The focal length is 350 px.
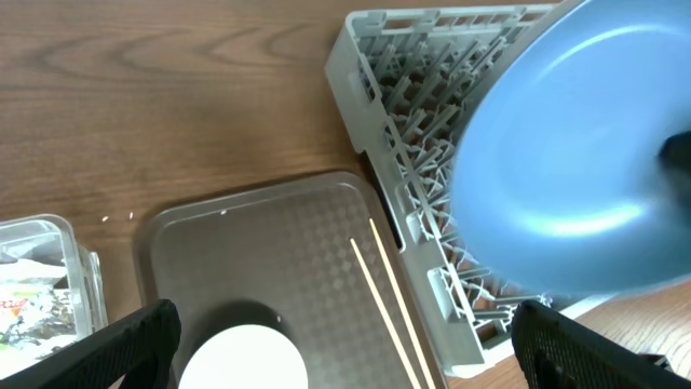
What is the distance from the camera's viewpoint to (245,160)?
0.463m

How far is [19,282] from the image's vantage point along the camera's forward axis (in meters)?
0.330

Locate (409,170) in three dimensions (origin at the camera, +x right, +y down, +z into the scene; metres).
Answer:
(0.073, -0.029, 0.418)

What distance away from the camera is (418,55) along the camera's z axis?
1.909 ft

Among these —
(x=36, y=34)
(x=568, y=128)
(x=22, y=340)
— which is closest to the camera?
(x=568, y=128)

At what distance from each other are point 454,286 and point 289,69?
1.262ft

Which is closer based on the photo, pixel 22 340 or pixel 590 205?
pixel 590 205

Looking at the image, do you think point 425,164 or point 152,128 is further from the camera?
point 425,164

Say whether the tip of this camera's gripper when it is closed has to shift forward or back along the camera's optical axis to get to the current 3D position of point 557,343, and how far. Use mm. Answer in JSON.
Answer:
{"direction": "back", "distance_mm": 18}

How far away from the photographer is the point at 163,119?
450 mm

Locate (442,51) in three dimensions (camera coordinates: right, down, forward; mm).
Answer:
(156, -239, 582)

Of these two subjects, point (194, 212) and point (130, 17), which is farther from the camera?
point (130, 17)

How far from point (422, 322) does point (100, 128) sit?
0.465 meters

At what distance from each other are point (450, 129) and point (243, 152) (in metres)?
0.326

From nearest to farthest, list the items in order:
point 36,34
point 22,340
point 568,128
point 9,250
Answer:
point 568,128
point 22,340
point 9,250
point 36,34

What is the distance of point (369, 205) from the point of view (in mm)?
485

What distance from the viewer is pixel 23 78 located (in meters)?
0.417

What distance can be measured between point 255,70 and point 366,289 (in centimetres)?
34.8

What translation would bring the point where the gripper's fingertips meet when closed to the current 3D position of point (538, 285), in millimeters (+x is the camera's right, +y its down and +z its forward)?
(129, 27, 139)

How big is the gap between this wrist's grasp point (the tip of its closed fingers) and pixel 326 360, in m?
0.350

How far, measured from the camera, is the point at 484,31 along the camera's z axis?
0.595 metres

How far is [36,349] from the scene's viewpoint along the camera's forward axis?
0.309 m

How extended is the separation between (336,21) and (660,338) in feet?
2.442

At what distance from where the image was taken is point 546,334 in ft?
0.266

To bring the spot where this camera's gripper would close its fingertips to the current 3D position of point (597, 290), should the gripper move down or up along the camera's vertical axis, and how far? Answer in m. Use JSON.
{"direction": "down", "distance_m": 0.029}

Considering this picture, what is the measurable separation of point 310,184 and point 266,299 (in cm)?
15.7

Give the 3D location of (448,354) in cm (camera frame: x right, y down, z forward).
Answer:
(12.0, 19.1, 41.7)
